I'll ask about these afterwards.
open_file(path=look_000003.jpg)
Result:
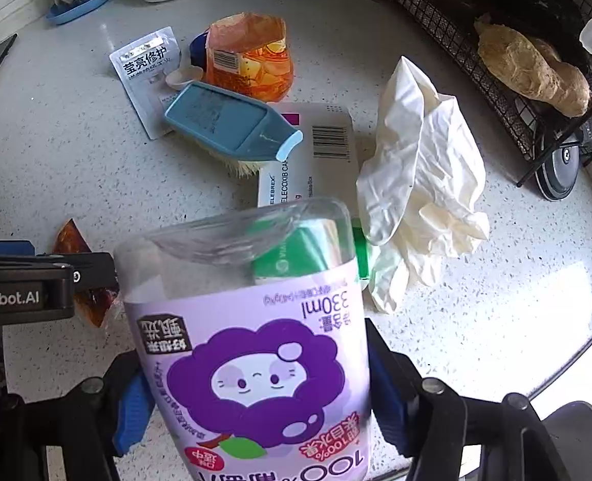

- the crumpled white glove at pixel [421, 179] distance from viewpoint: 125 millimetres
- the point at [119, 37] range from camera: 261 millimetres
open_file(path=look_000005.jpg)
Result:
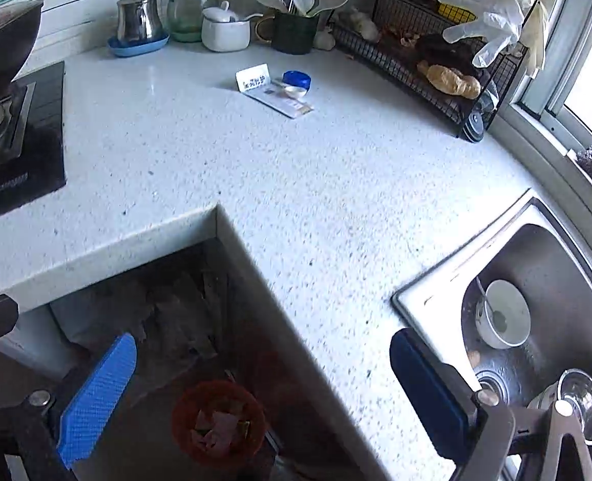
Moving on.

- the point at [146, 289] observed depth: 608 millimetres
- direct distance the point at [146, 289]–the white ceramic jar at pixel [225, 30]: 548 millimetres
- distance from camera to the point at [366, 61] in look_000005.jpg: 601 millimetres
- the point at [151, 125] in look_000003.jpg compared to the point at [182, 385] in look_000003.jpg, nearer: The point at [182, 385] in look_000003.jpg
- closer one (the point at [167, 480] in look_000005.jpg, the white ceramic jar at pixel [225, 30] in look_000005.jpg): The white ceramic jar at pixel [225, 30] in look_000005.jpg
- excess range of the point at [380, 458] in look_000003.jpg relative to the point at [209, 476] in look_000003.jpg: 60 millimetres
